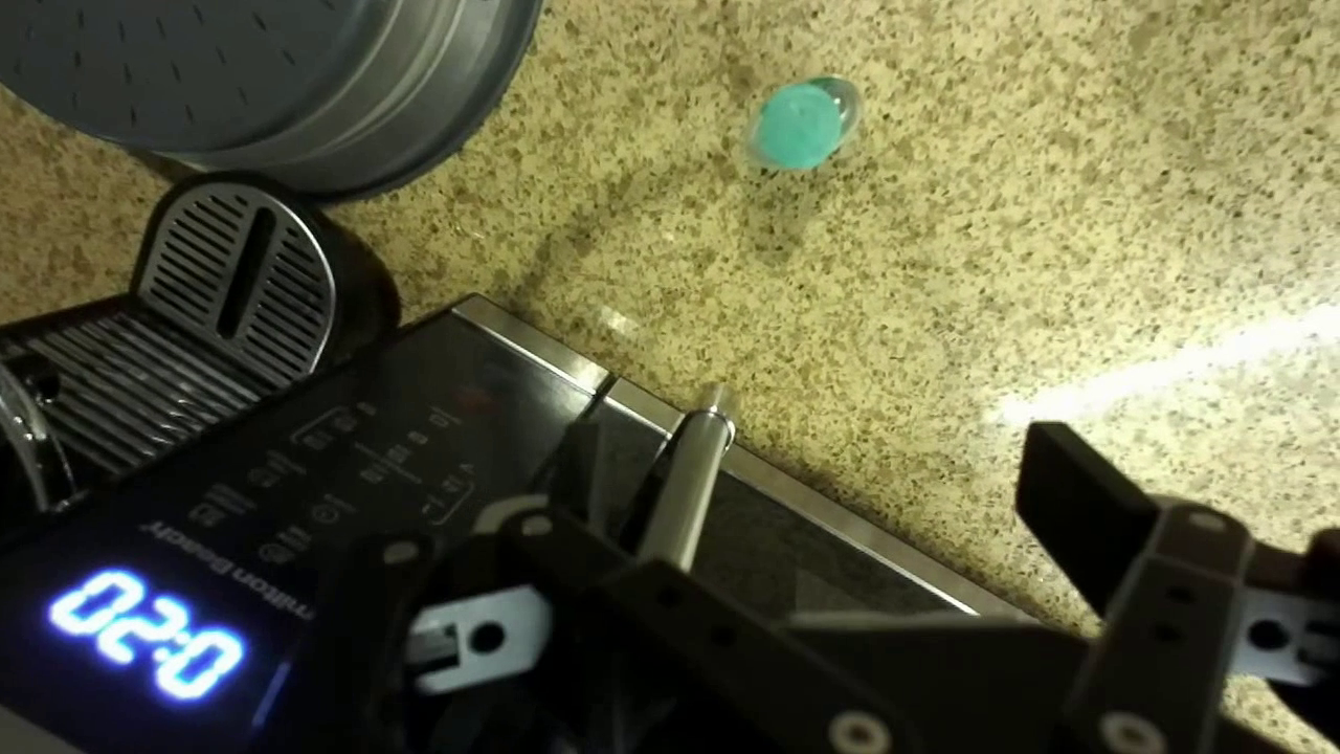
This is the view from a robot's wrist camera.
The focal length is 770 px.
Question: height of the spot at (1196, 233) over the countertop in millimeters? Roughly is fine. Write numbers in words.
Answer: zero millimetres

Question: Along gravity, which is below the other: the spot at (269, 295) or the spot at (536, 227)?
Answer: the spot at (536, 227)

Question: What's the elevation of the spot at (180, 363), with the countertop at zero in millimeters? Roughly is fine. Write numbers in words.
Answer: seventy-two millimetres

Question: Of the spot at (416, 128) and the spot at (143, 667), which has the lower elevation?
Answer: the spot at (416, 128)

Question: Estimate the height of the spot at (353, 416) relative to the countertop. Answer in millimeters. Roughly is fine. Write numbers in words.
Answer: one hundred forty-eight millimetres

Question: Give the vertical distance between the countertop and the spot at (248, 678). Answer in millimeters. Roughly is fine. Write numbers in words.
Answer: two hundred thirty-eight millimetres

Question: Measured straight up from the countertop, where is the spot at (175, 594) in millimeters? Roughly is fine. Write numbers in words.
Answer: two hundred thirty millimetres

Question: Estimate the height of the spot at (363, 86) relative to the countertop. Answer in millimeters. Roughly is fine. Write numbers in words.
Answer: sixty-two millimetres

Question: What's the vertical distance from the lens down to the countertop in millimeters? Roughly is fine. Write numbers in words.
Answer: three hundred forty-seven millimetres

